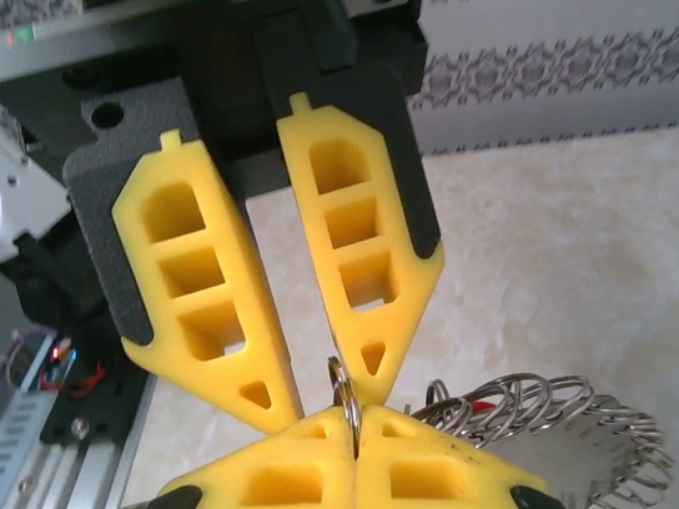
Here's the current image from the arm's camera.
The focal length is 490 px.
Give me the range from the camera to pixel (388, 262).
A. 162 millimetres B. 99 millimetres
B.
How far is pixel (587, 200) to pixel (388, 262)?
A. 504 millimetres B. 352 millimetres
A.
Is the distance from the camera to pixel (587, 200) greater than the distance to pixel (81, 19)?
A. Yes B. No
A.
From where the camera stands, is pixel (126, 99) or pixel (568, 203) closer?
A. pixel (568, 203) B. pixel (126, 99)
B.
